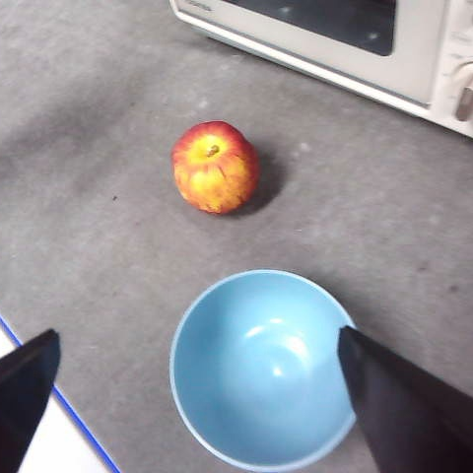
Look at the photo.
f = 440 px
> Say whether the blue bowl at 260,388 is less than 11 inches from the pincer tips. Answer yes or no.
Yes.
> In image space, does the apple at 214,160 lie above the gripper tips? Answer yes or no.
Yes.
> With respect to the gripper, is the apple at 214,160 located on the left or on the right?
Right.
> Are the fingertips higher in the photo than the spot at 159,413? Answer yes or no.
Yes.
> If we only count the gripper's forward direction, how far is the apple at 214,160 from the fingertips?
~9.7 inches.
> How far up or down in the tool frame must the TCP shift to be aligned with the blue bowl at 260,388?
5.6 inches down.
